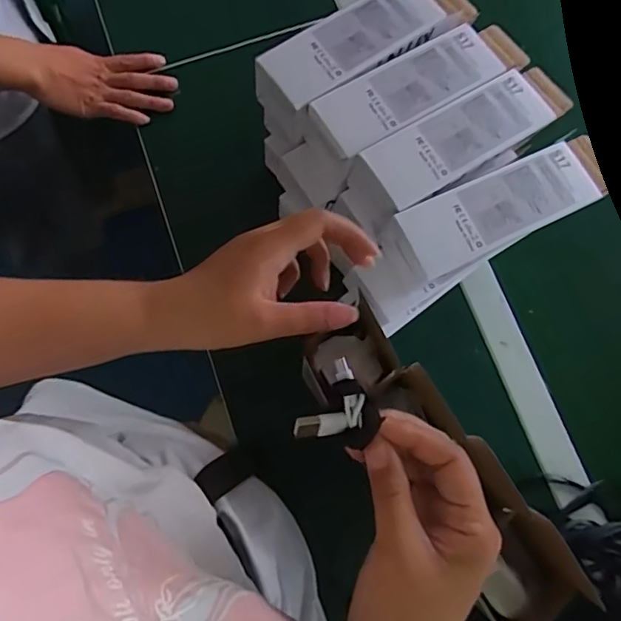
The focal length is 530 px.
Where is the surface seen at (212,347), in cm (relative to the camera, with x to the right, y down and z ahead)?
(-6.3, 2.3, 34.2)

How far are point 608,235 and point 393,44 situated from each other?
0.982 feet

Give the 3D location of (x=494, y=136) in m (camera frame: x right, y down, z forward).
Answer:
(0.160, -0.151, 0.462)

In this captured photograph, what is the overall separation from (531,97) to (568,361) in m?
0.29

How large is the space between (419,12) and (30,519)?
0.51 m

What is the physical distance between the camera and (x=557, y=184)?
0.45 meters

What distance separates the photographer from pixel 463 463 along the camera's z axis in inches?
10.61

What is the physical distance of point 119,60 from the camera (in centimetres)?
67.1

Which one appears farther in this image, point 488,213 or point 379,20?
point 379,20

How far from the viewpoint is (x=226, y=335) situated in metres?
0.34

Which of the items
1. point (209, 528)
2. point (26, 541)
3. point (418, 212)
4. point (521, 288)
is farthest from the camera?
point (521, 288)

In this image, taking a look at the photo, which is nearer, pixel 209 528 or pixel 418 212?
pixel 209 528

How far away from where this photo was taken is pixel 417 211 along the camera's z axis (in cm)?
44.1

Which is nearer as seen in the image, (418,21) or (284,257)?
(284,257)

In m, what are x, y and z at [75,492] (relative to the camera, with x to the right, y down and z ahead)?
(-0.088, 0.069, 0.201)

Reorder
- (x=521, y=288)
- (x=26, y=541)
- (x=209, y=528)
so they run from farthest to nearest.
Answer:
1. (x=521, y=288)
2. (x=209, y=528)
3. (x=26, y=541)

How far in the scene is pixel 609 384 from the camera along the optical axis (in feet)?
1.89

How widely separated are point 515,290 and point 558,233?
0.08 m

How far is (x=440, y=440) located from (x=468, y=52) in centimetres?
37.8

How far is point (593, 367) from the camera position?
0.59m

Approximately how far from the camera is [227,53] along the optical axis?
69.7 cm

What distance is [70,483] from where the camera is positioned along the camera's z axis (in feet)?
0.67

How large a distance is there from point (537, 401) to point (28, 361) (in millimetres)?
500
